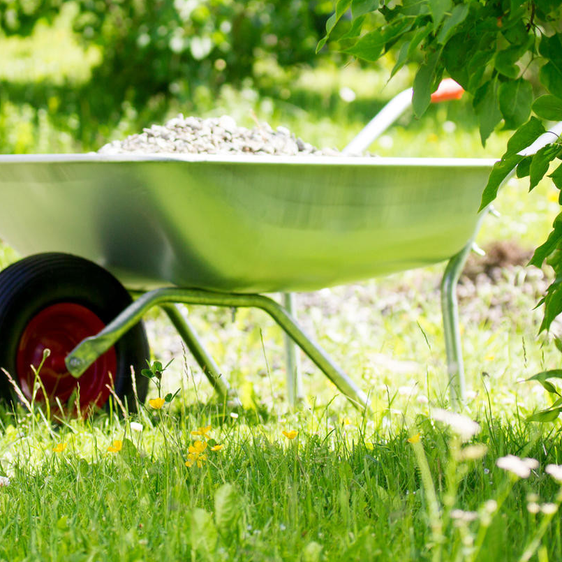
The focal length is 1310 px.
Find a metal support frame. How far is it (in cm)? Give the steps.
Position in the image: (209, 300)
Endpoints: (75, 345), (357, 386)
Apparent size = sqrt((357 - 75)**2 + (386 - 345)**2) = 285 px
Real size ~ 52.6 cm
Distance = focal length * real size / apparent size = 1310 * 52.6 / 285 = 241.8 cm
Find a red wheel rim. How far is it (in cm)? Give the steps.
Position in the image: (51, 366)
Endpoints: (47, 307), (77, 413)
Apparent size = sqrt((77 - 47)**2 + (413 - 307)**2) = 110 px
Real size ~ 21.6 cm
Distance = focal length * real size / apparent size = 1310 * 21.6 / 110 = 257.2 cm
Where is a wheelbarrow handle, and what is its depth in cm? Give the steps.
Position in the image: (398, 111)
Endpoints: (343, 149), (457, 82)
Apparent size = sqrt((457 - 343)**2 + (149 - 82)**2) = 132 px
Real size ~ 28.7 cm
Distance = focal length * real size / apparent size = 1310 * 28.7 / 132 = 284.8 cm
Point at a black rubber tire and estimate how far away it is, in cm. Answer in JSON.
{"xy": [28, 300], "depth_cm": 243.2}
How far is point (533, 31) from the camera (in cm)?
168.0
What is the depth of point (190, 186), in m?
2.293
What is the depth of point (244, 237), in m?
2.407
